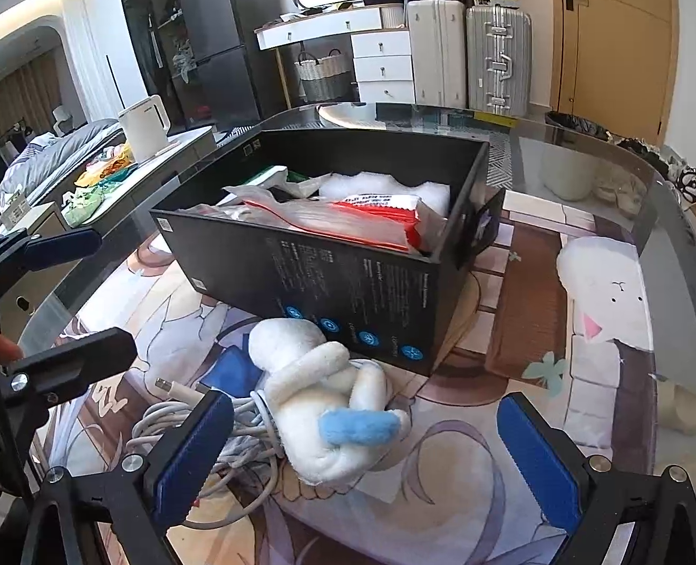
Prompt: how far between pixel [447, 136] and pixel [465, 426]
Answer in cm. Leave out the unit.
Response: 16.4

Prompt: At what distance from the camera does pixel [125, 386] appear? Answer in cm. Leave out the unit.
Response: 17.2

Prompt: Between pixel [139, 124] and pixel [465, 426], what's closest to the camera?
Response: pixel [465, 426]

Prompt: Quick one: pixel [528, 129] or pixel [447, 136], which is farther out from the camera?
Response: pixel [528, 129]

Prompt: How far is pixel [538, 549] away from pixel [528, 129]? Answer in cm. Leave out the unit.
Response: 52.0

